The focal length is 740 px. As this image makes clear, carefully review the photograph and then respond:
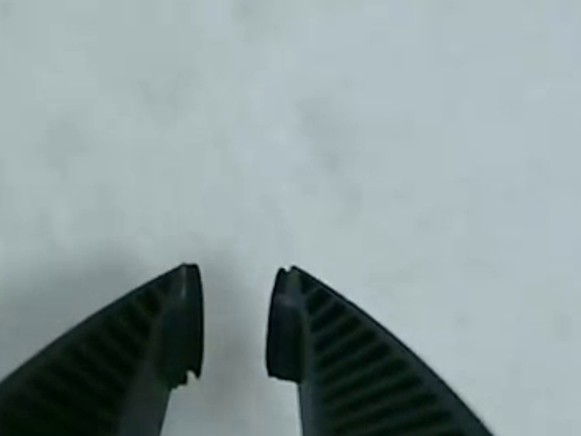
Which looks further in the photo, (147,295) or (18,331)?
(18,331)

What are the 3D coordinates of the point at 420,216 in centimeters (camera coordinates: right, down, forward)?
(2.8, 0.0, 16.2)

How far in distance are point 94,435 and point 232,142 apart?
3.05 inches

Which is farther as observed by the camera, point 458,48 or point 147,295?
point 458,48

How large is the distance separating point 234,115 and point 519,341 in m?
0.079

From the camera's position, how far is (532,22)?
0.533 feet

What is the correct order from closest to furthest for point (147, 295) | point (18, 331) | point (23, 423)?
point (23, 423) → point (147, 295) → point (18, 331)

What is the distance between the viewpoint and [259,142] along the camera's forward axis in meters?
0.156

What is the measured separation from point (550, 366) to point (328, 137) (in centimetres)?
7.0

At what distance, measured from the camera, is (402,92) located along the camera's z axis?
0.159 meters

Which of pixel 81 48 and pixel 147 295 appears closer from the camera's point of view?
pixel 147 295

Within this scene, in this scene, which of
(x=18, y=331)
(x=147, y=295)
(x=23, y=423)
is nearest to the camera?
(x=23, y=423)

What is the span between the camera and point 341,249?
15.9 centimetres

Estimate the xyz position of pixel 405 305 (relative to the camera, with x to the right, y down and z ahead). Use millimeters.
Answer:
(25, 19, 163)

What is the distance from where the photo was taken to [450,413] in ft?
0.325

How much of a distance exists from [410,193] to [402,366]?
6.1cm

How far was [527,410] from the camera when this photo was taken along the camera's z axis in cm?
16.7

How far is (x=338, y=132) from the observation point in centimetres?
15.8

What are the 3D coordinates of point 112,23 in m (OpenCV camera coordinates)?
(-0.037, -0.040, 0.151)

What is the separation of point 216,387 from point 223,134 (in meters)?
0.053

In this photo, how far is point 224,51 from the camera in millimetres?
155

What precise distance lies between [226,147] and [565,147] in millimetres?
73

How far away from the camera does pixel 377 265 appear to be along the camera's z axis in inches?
6.34
